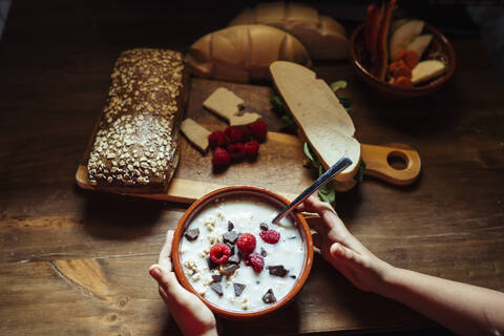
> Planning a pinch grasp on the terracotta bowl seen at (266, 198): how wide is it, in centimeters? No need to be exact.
15
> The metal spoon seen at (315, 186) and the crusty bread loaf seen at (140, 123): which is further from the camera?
crusty bread loaf
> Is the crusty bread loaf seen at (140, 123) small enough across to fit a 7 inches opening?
Yes.
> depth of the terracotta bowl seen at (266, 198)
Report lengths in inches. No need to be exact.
24
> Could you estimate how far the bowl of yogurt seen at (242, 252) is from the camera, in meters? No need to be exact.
0.58
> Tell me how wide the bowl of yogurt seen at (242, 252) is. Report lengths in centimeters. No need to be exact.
15
